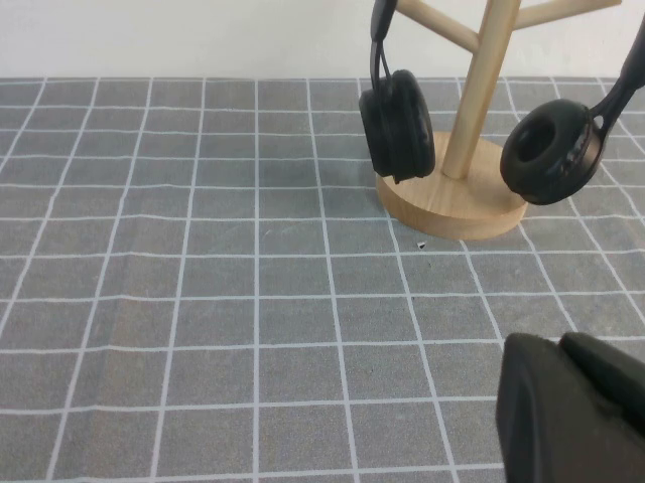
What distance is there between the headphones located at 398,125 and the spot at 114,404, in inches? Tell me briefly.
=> ~9.0 inches
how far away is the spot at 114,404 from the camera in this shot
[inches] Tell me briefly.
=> 12.7 inches.
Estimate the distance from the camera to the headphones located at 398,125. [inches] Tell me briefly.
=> Close to 14.9 inches.
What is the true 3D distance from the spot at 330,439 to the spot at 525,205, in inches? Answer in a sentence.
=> My estimate is 9.3 inches.
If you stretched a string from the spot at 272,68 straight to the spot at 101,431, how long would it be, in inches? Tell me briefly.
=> ~15.6 inches
